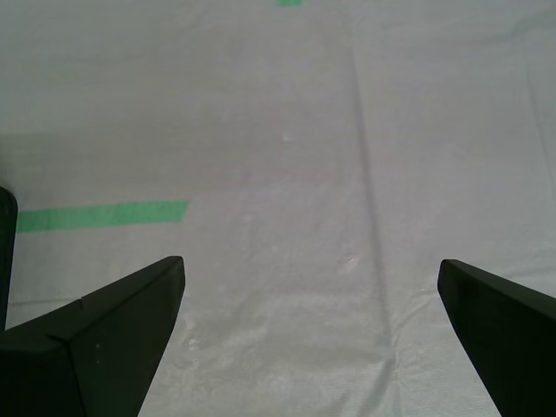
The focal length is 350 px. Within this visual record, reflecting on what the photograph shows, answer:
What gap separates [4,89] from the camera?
0.319 m

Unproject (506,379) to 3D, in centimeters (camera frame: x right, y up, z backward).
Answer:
(5.3, -4.0, -7.8)

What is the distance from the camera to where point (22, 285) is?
285 mm

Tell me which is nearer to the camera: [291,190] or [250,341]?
[250,341]

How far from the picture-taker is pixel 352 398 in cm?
27.3

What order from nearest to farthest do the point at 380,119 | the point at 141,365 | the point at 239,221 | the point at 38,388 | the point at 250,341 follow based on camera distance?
the point at 38,388 → the point at 141,365 → the point at 250,341 → the point at 239,221 → the point at 380,119

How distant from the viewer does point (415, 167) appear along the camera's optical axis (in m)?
0.313

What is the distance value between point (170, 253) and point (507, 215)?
301 mm

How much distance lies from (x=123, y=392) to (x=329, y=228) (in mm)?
240

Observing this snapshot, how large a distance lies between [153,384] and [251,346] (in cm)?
8.2

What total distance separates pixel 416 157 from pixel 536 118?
130mm

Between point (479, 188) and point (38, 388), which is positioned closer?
point (38, 388)

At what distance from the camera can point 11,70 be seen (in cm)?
32.3

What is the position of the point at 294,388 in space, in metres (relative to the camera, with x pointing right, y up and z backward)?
(0.013, -0.144, -0.273)

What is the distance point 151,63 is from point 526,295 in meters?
0.345

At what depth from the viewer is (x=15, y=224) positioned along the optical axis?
29.3 centimetres

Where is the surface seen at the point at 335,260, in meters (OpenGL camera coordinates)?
(0.049, -0.045, -0.294)

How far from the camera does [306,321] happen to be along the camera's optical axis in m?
0.284

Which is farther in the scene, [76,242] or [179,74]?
[179,74]

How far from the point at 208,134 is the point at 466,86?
253 mm

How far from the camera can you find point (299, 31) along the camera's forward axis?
0.337 m

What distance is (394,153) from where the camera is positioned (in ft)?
1.032

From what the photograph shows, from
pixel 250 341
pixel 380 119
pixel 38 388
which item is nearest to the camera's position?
pixel 38 388
